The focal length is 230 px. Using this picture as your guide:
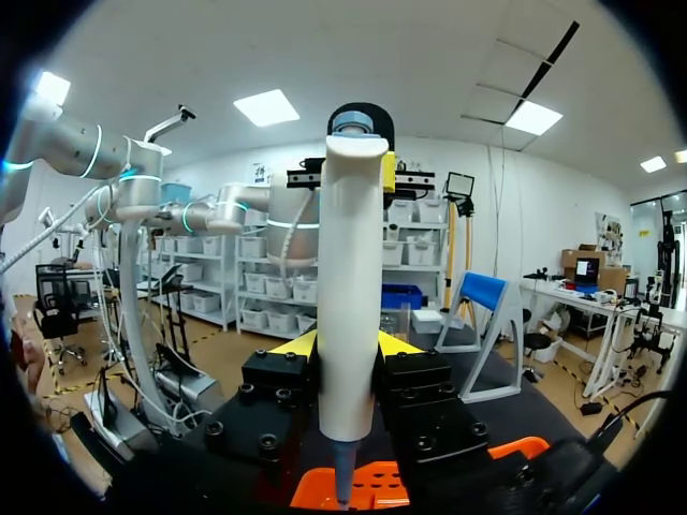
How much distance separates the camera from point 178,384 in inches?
31.02

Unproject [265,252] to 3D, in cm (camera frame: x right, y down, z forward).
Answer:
(-95.2, 2.3, 250.3)

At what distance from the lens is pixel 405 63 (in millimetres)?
1371

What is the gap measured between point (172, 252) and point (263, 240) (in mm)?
1733

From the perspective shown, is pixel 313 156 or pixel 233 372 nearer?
pixel 233 372

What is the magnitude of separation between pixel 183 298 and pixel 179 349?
126.0 cm

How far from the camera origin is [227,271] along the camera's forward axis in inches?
108.42

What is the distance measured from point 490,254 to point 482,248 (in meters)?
0.140

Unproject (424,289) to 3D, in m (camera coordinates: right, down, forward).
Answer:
(0.934, 0.471, 2.639)

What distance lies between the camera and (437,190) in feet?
8.599

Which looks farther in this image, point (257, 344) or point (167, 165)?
point (167, 165)

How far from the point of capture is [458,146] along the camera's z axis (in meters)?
2.580

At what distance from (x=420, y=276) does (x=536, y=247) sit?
5.966 ft

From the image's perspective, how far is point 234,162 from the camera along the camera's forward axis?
122.90 inches

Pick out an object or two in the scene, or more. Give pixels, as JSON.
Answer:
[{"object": "pipette", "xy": [352, 268]}]

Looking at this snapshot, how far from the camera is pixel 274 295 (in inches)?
91.72

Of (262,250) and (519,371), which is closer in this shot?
(519,371)

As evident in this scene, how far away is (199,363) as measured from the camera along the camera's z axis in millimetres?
1586
